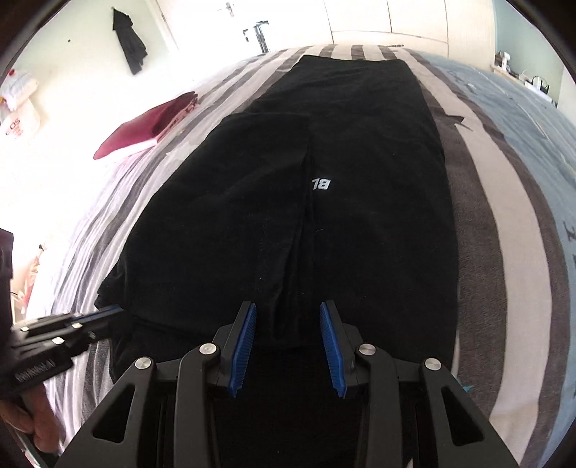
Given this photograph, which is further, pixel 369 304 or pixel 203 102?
pixel 203 102

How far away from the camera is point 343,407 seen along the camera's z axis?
8.8 centimetres

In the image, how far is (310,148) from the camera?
0.182 meters

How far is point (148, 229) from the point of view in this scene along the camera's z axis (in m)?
0.159

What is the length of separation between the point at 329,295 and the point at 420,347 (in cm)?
5.9

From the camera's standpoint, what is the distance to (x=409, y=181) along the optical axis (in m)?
0.145

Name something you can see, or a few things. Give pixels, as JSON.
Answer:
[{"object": "striped bed", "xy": [511, 202]}]

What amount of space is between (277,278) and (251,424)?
0.284 ft

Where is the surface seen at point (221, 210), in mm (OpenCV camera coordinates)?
(-50, -29, 159)

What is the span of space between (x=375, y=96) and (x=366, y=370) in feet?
1.025

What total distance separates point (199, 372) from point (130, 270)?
125 millimetres

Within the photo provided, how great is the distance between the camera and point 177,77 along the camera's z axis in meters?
1.704

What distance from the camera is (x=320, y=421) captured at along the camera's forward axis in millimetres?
86

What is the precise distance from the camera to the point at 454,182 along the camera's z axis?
0.147 m

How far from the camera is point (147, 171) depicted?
0.939 feet

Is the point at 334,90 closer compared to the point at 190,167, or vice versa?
the point at 190,167

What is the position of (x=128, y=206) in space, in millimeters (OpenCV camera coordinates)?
(-226, -60, 249)

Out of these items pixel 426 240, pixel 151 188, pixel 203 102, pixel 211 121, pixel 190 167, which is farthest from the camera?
pixel 203 102
